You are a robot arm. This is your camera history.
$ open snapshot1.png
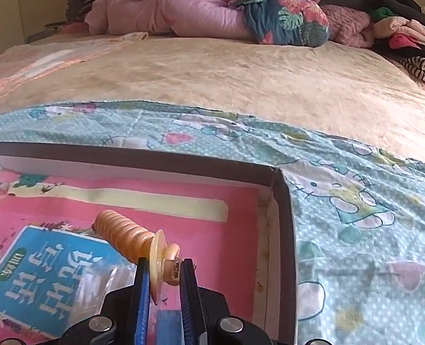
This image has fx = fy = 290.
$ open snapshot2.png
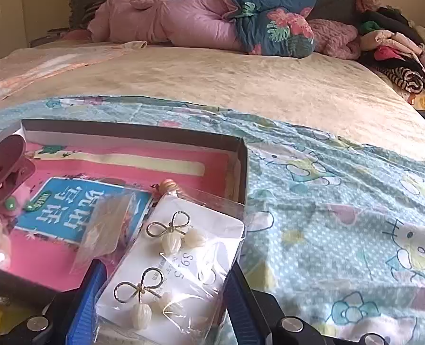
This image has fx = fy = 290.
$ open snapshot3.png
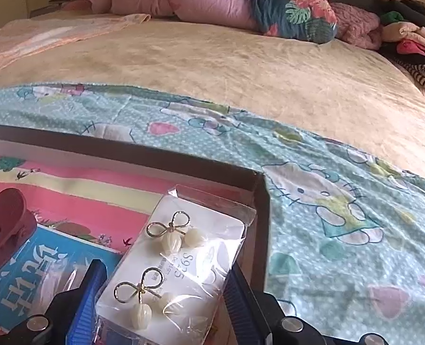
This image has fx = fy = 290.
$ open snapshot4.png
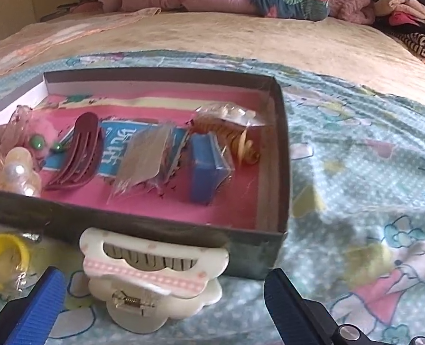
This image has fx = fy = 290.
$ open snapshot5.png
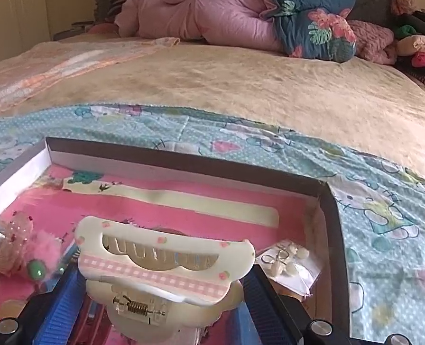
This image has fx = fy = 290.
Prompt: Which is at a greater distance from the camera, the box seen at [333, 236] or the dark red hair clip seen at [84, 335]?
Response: the box

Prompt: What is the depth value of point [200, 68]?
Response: 28.1 in

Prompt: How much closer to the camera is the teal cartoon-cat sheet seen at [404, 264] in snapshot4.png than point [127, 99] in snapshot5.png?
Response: 14.0 in

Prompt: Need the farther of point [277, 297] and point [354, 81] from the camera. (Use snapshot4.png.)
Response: point [354, 81]

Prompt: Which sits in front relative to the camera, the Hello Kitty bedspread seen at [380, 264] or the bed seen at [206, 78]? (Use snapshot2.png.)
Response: the Hello Kitty bedspread

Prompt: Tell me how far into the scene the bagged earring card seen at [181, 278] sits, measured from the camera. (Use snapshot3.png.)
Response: 3.9 in

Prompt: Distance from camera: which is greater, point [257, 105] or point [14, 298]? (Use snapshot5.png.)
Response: point [257, 105]

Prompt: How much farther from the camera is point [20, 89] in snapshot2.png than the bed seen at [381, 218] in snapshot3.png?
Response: 14.2 in

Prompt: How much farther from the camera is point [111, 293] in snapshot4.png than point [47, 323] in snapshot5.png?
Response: 2.1 in

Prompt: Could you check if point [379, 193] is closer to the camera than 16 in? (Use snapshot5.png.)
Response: yes

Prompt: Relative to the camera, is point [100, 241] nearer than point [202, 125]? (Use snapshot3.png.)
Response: yes

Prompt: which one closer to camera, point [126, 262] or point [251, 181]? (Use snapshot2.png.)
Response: point [126, 262]

